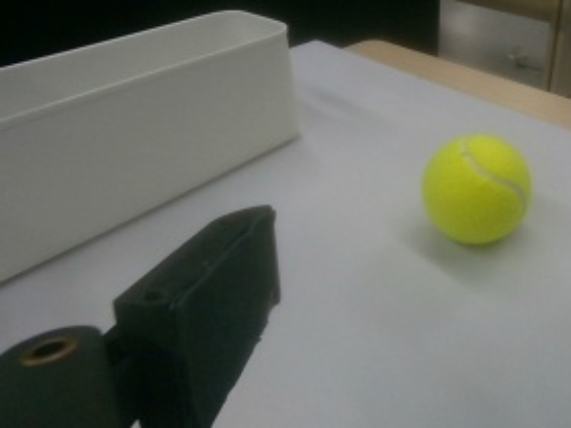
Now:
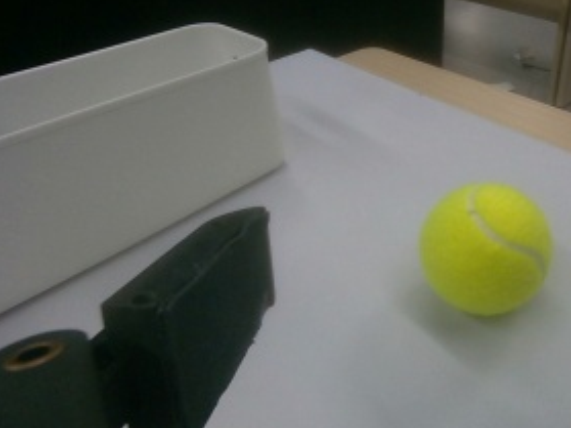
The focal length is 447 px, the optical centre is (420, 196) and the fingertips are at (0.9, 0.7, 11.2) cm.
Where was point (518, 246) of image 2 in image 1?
[503, 180]
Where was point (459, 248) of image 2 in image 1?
[453, 182]
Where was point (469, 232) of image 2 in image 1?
[462, 169]
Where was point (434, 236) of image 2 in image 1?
[433, 175]
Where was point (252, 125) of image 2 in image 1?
[273, 98]
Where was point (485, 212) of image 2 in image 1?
[475, 153]
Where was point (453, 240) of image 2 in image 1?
[448, 176]
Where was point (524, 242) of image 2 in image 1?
[508, 177]
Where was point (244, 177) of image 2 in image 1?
[261, 147]
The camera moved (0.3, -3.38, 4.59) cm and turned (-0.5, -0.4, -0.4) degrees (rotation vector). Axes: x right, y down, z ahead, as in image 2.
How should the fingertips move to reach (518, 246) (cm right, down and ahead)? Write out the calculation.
Same point in image 1: (503, 180)
Lens distortion: small
With the camera's turn undone = (503, 180) rotated by (0.5, 0.4, 0.4) degrees = (506, 177)
Disparity in y = 177 - 246 = -69 px
Pixels from centre = 177 - 196 = -19 px
Depth = (focal length × move down - pixels from centre × move ahead) / disparity = (447 × (-3.38) - (-19) × 4.59) / (-69) = (-1510.86 - (-87.21)) / (-69) = -1423.65 / (-69) = 20.6 cm
Right of the camera = (x - centre x) × depth / focal length = (518 - 420) × 20.6 / 447 = 4.5 cm
Down from the camera = (y - centre y) × depth / focal length = (246 - 196) × 20.6 / 447 = 2.3 cm
Offset = (right, down, depth) - fingertips = (4.5, 2.3, 20.6) - (0.9, 0.7, 11.2) = (3.6, 1.6, 9.4) cm
Between the fingers? no
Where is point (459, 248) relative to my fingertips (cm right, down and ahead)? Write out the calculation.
Same point in image 1: (453, 182)
Lens distortion: small
With the camera's turn undone = (453, 182) rotated by (0.5, 0.4, 0.4) degrees = (456, 178)
Disparity in y = 178 - 248 = -70 px
Pixels from centre = 178 - 196 = -18 px
Depth = (focal length × move down - pixels from centre × move ahead) / disparity = (447 × (-3.38) - (-18) × 4.59) / (-70) = (-1510.86 - (-82.62)) / (-70) = -1428.24 / (-70) = 20.4 cm
Right of the camera = (x - centre x) × depth / focal length = (459 - 420) × 20.4 / 447 = 1.8 cm
Down from the camera = (y - centre y) × depth / focal length = (248 - 196) × 20.4 / 447 = 2.4 cm
Offset = (right, down, depth) - fingertips = (1.8, 2.4, 20.4) - (0.9, 0.7, 11.2) = (0.9, 1.7, 9.2) cm
Between the fingers? no
